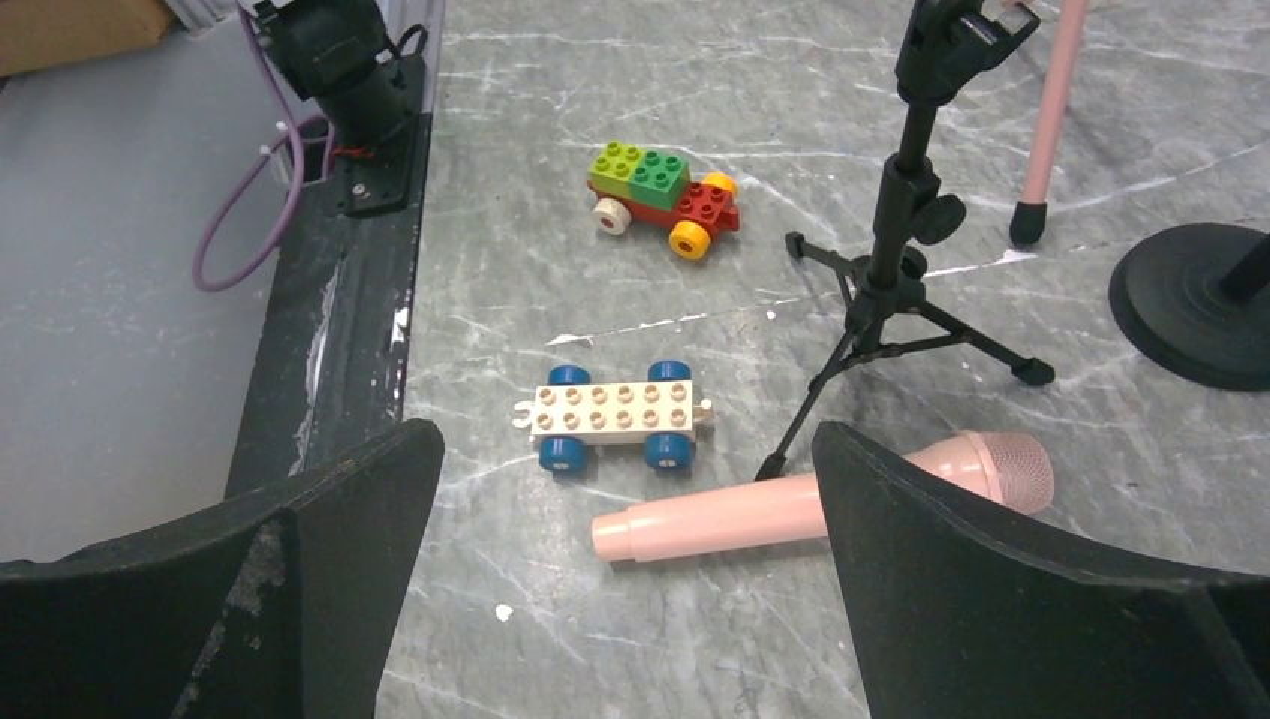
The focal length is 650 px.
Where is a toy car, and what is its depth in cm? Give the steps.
Pixel: (641, 183)
Endpoints: (589, 177), (739, 225)
Apparent size = sqrt((739 - 589)^2 + (225 - 177)^2) = 157 px
Physical size ≈ 11.2 cm
Depth = focal length * physical size / apparent size = 650 * 11.2 / 157 = 46.4 cm
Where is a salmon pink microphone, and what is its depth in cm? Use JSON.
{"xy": [760, 513], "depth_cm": 33.6}
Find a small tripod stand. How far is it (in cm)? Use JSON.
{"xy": [959, 44], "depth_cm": 20.0}
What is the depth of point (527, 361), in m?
0.44
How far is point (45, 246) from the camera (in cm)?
59.1
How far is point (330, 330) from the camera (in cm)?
48.3
